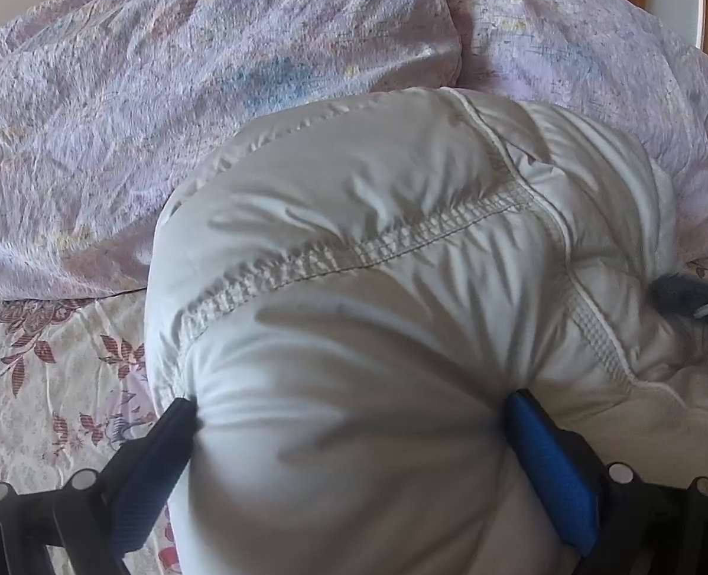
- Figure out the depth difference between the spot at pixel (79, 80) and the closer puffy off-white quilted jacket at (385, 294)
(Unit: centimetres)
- 9.8 centimeters.
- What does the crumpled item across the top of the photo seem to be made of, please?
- It seems to be made of soft, wrinkled fabric.
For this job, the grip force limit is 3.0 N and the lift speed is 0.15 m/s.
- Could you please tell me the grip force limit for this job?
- 3.0 N
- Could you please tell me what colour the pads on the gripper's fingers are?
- The pads on the gripper's fingers are blue.
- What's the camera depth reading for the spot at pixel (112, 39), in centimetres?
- 19.0 centimeters.
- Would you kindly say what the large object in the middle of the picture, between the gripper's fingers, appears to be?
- It appears to be a puffy, quilted off-white garment, such as a padded jacket.
